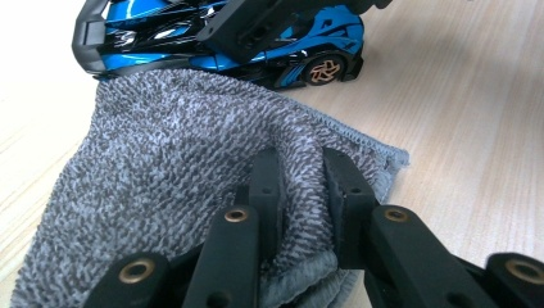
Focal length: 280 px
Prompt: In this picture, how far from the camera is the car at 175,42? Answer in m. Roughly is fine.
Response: 0.14

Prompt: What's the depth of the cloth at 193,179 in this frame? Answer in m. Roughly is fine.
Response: 0.09

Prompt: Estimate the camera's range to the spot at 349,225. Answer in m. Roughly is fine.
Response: 0.07

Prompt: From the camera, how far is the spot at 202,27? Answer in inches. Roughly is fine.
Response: 5

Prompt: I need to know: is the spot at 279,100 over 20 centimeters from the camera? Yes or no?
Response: no

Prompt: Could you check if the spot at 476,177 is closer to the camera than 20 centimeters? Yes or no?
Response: yes

